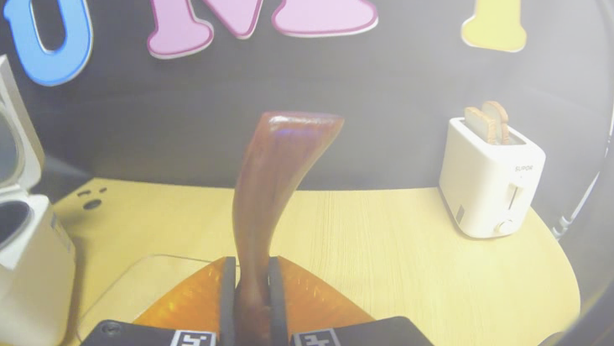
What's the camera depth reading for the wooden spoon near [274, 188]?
9.6 centimeters

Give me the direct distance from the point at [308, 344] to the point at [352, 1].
40.1 centimeters

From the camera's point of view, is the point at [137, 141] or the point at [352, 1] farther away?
The point at [137, 141]

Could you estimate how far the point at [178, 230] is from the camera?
43.6 centimeters

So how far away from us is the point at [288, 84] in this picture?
39.2 centimeters

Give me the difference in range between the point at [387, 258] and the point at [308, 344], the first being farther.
29.1 centimeters

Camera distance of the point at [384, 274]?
33.1 centimeters

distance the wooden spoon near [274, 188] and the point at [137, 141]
51.7 centimeters

